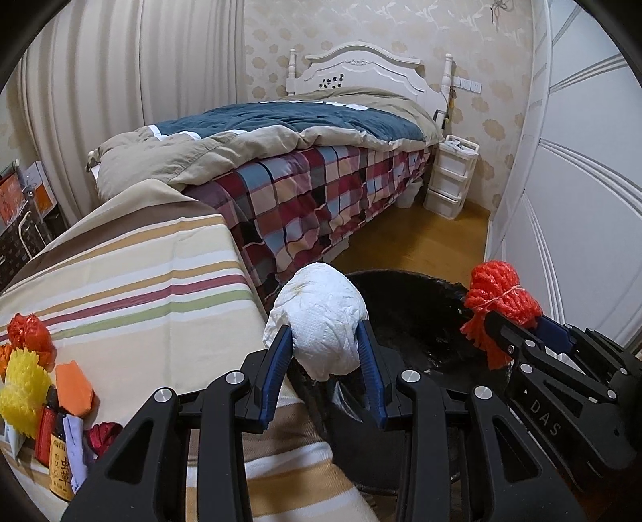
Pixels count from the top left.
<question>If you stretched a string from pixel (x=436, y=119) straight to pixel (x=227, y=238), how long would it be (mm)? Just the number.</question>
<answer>1940</answer>
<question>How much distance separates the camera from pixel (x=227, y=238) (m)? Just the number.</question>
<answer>0.25</answer>
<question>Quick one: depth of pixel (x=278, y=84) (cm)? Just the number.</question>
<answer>201</answer>
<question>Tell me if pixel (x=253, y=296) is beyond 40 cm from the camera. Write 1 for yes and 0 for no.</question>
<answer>0</answer>
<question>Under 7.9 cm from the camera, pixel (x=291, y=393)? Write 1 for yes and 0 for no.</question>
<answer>0</answer>
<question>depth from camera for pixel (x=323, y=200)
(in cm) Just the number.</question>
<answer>71</answer>
